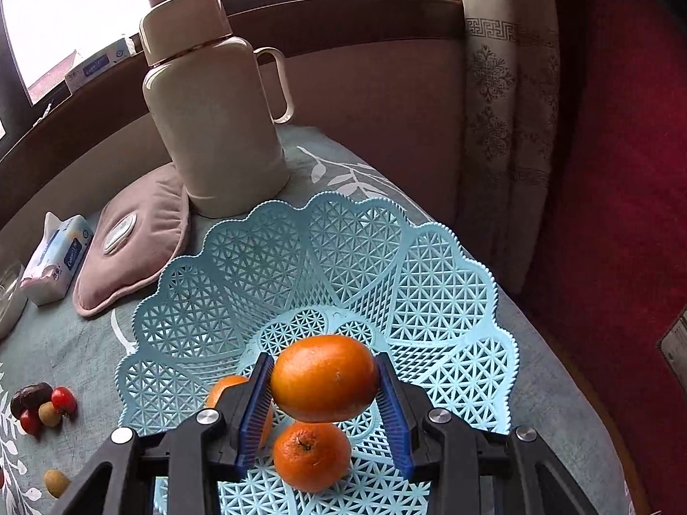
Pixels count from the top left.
### What width must the gripper clear to close on the smooth orange at 325,376? I need it in centimetres.
3.9

### Which is nearer in depth, the light blue lattice basket at 277,276 or the smooth orange at 325,376?
smooth orange

